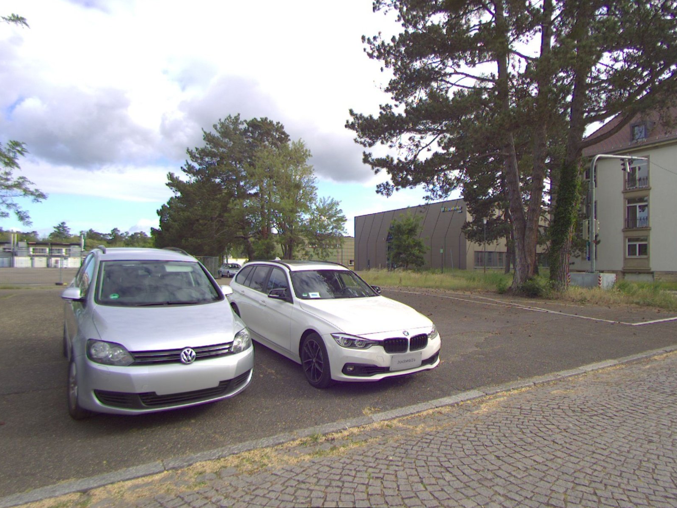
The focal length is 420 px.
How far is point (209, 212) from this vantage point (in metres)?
44.2

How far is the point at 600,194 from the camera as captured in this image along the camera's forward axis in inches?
1622

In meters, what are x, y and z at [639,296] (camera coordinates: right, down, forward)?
(10.07, 1.38, 13.92)

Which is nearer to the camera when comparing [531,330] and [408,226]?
[531,330]

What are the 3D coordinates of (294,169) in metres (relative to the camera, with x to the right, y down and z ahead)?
(-4.41, -8.15, 41.67)

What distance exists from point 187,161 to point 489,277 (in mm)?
39009

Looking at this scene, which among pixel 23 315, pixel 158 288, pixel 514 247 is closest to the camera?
pixel 158 288

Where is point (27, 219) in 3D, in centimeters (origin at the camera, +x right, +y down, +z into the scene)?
(-986, -107, 1323)

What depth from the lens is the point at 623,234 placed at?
130 ft

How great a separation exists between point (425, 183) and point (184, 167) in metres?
40.1

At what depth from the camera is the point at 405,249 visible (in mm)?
46215

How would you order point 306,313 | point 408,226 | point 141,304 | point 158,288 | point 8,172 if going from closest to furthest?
1. point 141,304
2. point 306,313
3. point 158,288
4. point 8,172
5. point 408,226

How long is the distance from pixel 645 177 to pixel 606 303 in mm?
32118

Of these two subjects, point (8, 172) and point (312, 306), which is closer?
point (312, 306)

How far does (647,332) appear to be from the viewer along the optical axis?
8.91 meters

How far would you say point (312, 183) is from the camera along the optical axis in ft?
144

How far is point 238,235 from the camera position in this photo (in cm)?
5684

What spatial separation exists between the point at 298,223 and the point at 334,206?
433cm

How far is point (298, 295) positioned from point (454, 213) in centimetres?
5492

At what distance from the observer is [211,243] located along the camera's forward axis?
154 ft

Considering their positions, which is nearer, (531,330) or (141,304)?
(141,304)

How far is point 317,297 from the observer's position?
555cm

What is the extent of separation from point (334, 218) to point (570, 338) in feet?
116
